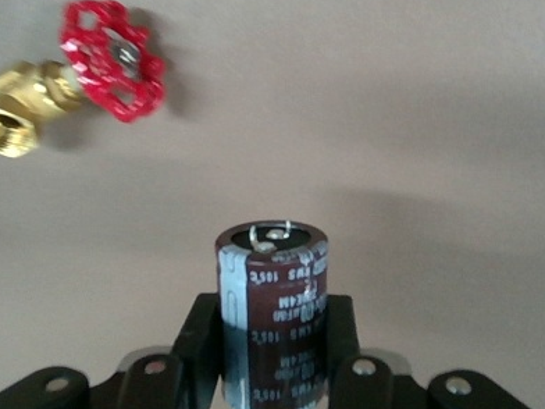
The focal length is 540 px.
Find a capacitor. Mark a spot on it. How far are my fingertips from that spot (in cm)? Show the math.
Where the fingertips would meet: pixel (272, 344), depth ≈ 16.4 cm
Capacitor: pixel (271, 260), depth ≈ 13.1 cm
Forward = object depth - fingertip depth = 13.1 - 16.4 = -3.3 cm
Right of the fingertips ≈ 0.2 cm
Down from the fingertips ≈ -3.3 cm
Total distance = √(forward² + right² + down²) = √((-3.3)² + 0.2² + (-3.3)²) = 4.7 cm
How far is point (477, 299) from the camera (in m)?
0.253
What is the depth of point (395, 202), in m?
0.246
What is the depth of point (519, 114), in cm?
23.4
